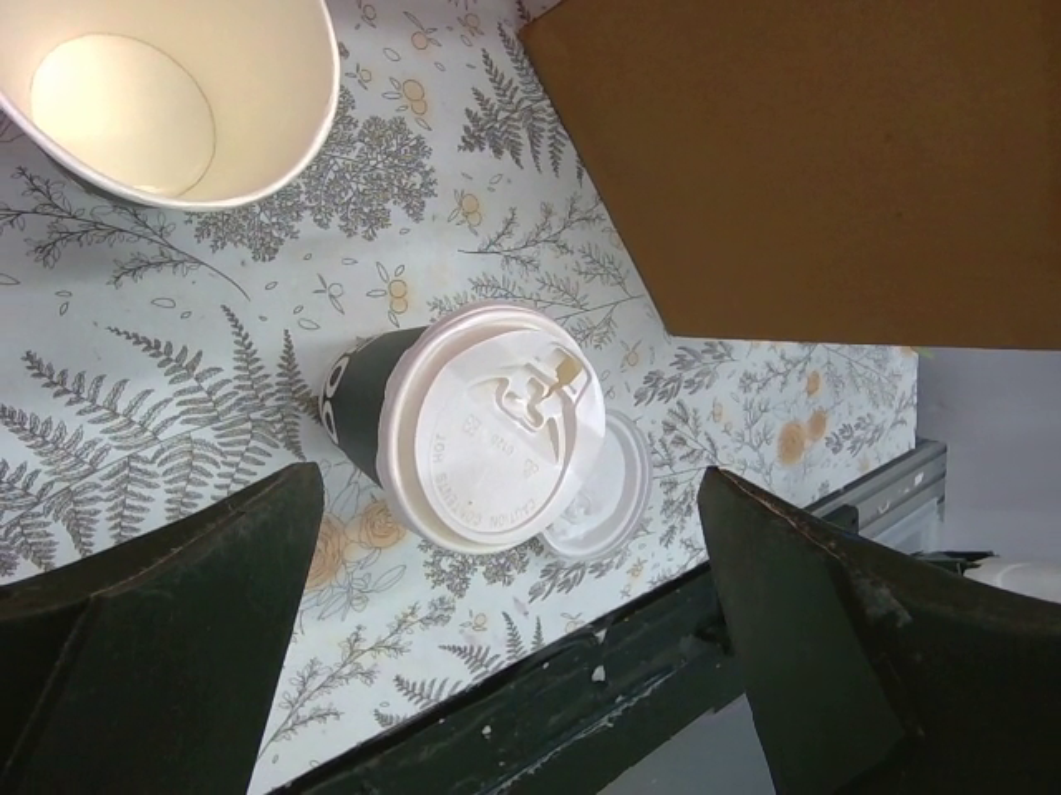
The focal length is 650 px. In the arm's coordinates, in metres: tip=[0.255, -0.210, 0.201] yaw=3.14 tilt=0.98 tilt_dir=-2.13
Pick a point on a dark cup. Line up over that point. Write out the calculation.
Dark cup: pixel (355, 385)
Where the gripper would land: (375, 443)
Error right in the picture ≈ 0.016 m, ignoring height (the point only appears left of the landing spot because of the viewpoint)
Error up in the picture ≈ 0.015 m
Picture right, in the arm's axes = (cos(yaw), sin(yaw)) = (cos(3.14), sin(3.14)) = (-1.000, 0.002)
Picture up, in the arm's axes = (-sin(yaw), cos(yaw)) = (-0.002, -1.000)
Move = error right × picture right + error up × picture up = 0.016 × (-1.000, 0.002) + 0.015 × (-0.002, -1.000) = (-0.016, -0.015) m
Goal = tip + move = (0.255, -0.210) + (-0.016, -0.015) = (0.239, -0.225) m
Distance to move = √((-0.016)² + (-0.015)²) = 0.022 m
Lined up already (within 0.02 m)? 0.022 ≥ 0.02, so no
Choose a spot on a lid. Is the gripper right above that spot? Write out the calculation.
Lid: pixel (605, 512)
Where the gripper would land: (375, 443)
Error right in the picture ≈ 0.196 m
Error up in the picture ≈ -0.073 m
Picture right, in the arm's axes = (cos(yaw), sin(yaw)) = (cos(3.14), sin(3.14)) = (-1.000, 0.002)
Picture up, in the arm's axes = (-sin(yaw), cos(yaw)) = (-0.002, -1.000)
Move = error right × picture right + error up × picture up = 0.196 × (-1.000, 0.002) + (-0.073) × (-0.002, -1.000) = (-0.196, 0.073) m
Goal = tip + move = (0.255, -0.210) + (-0.196, 0.073) = (0.059, -0.137) m
Distance to move = √((-0.196)² + 0.073²) = 0.209 m
Lined up (within 0.02 m)? 0.209 ≥ 0.02, so no
